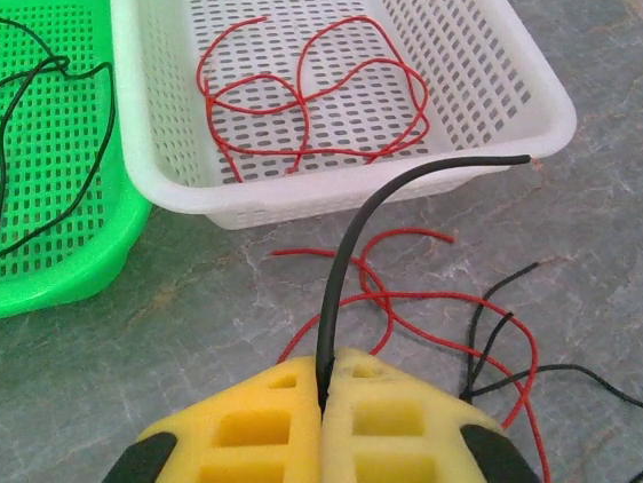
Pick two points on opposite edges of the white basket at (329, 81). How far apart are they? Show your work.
Physical size ≈ 26.6 cm
Edges: (117, 81), (557, 81)
Apparent size = 557 - 117 = 440 px
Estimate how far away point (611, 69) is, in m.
0.467
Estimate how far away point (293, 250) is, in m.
0.320
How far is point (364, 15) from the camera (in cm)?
45.1
